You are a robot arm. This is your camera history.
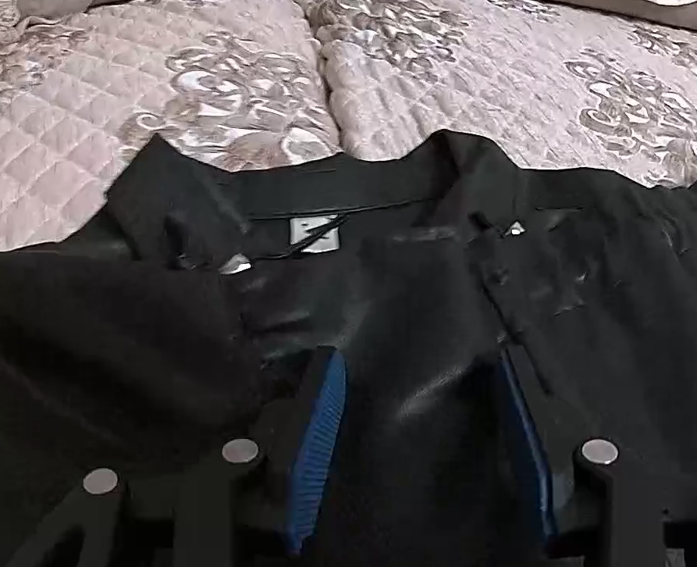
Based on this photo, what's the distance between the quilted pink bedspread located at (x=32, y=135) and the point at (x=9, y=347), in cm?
approx. 18.0cm
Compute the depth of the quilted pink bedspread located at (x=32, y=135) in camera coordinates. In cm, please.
approx. 23.3cm
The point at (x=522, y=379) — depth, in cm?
approx. 9.7cm
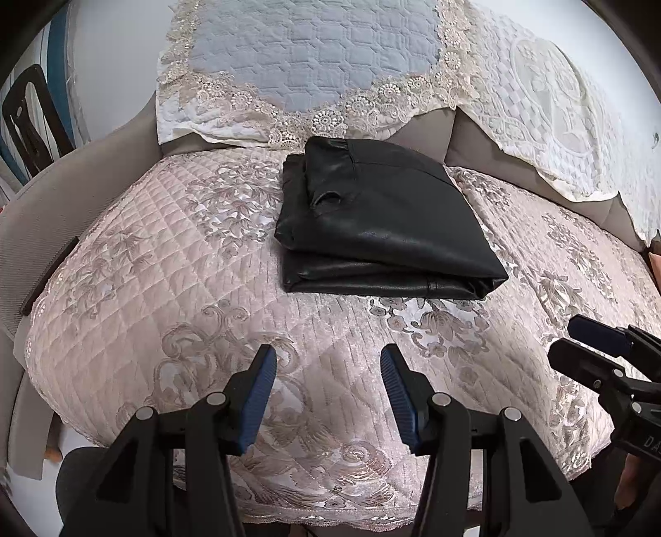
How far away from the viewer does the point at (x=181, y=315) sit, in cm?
approx. 18.7cm
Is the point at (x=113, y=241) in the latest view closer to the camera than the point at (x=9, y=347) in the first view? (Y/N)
N
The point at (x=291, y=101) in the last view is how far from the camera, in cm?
approx. 40.9cm
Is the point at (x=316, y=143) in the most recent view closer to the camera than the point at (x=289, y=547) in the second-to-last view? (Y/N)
N
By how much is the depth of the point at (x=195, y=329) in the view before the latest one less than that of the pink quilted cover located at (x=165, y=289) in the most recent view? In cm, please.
8.2cm
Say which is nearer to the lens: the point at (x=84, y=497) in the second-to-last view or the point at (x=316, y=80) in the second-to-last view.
the point at (x=84, y=497) in the second-to-last view
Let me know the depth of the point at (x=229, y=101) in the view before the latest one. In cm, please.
approx. 27.0cm
